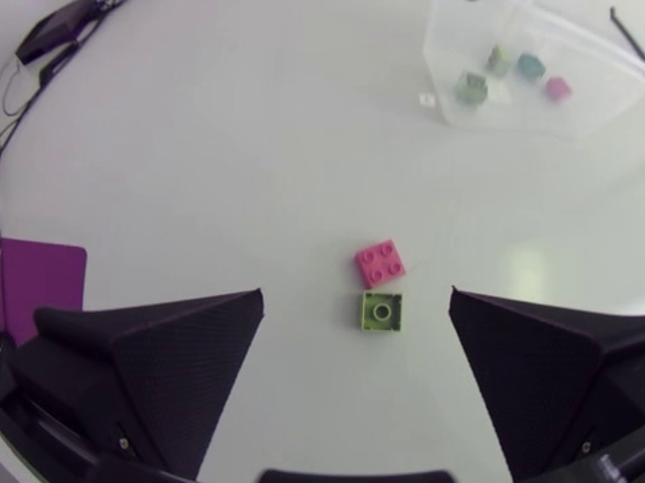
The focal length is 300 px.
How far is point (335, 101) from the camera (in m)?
0.31
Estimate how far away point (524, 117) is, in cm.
33.5
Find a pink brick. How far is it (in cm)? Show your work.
Location: (378, 260)
Opposite edges: (361, 271), (398, 256)
Size in pixels = √((398 − 361)² + (271 − 256)²) = 40 px
Physical size ≈ 3.3 cm
Distance from the camera = focal length × physical size ÷ size in pixels = 300 × 3.3 ÷ 40 = 24.8 cm
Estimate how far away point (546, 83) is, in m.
0.25
